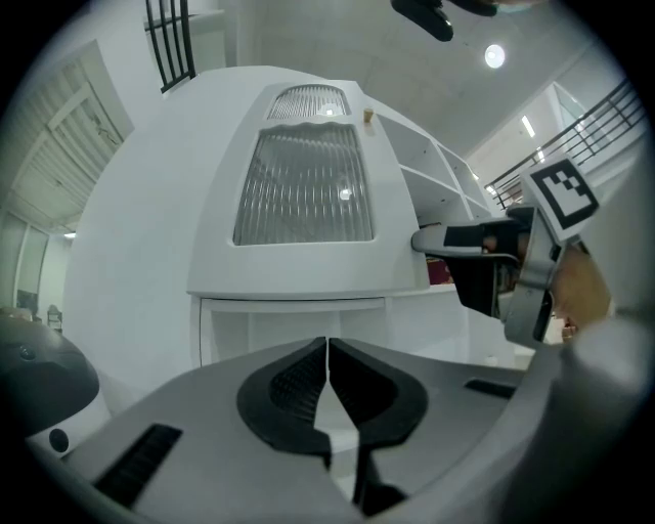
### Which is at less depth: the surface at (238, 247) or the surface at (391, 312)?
surface at (238, 247)

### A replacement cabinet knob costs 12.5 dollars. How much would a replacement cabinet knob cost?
12.5 dollars

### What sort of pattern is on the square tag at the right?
Black and white blocky squares

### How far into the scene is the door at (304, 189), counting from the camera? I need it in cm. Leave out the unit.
21

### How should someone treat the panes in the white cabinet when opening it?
Gently, avoiding knocks to the panes

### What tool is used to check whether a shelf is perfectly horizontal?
A spirit level

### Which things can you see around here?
A white cabinet with a ribbed-pane door, open shelves, dark railings, a ceiling light and gripper parts.

